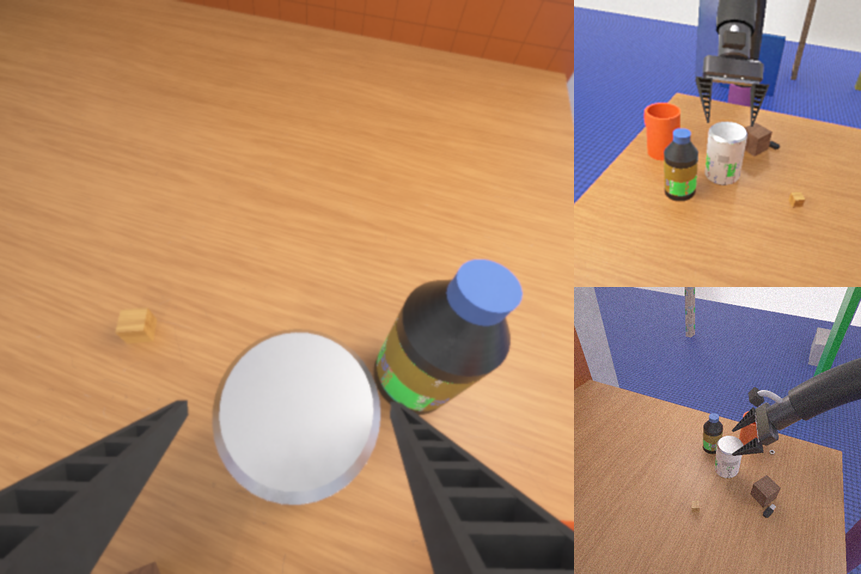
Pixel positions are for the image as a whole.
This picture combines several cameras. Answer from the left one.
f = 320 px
How far left/right must the TCP travel to sit in line with the block located at column 137, row 325? A rough figure will do. Spell it out.
Left by thirteen centimetres
If we only count the gripper's forward direction, how far is the block located at column 137, row 325 from the fingertips? A rough figure will do. Spell it out.
Twelve centimetres
From fingertips to the can located at column 295, row 416, what's the distance? A rough figure will do. Spell it out.
One centimetre
